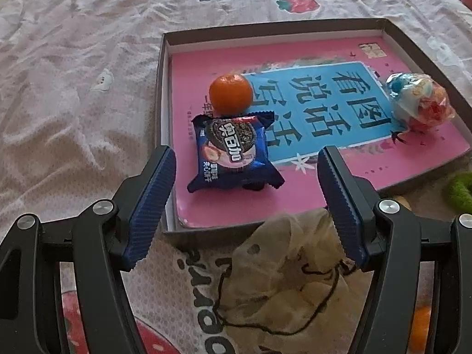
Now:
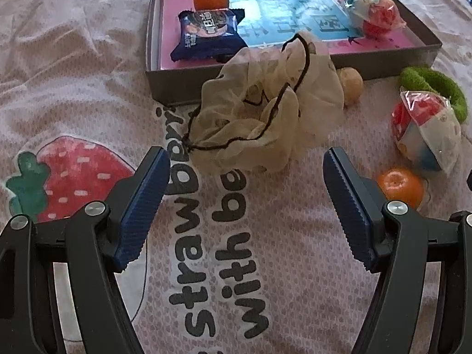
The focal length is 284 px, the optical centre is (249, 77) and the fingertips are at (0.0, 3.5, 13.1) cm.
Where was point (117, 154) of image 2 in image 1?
[143, 320]
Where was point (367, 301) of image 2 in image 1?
out of view
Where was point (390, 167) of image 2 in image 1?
[425, 304]
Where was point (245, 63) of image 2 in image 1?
[284, 233]
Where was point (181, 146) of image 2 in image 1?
[213, 316]
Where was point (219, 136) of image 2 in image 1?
[257, 316]
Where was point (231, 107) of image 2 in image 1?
[268, 281]
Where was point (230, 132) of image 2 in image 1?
[270, 312]
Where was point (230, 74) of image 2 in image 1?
[266, 245]
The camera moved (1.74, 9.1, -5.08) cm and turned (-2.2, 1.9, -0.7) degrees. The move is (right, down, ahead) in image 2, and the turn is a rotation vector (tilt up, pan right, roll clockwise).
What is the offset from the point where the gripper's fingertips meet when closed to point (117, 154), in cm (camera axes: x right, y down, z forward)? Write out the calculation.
Match in image 1: (143, 320)
Lens distortion: too large to triangulate
Depth ≈ 17.1 cm
Right of the camera ≈ -8.8 cm
Down from the camera ≈ 5.1 cm
Offset = (right, down, depth) − fingertips = (-8.8, 5.1, 17.1) − (0.0, 3.5, 13.1) = (-8.8, 1.6, 4.0) cm
Between the fingers? no
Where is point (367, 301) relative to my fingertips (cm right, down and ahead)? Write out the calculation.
Match in image 1: out of view, so can't triangulate
Depth ≈ 11.6 cm
Right of the camera ≈ 6.9 cm
Down from the camera ≈ 13.1 cm
Offset = (right, down, depth) − fingertips = (6.9, 13.1, 11.6) − (0.0, 3.5, 13.1) = (6.9, 9.6, -1.5) cm
Between the fingers? no
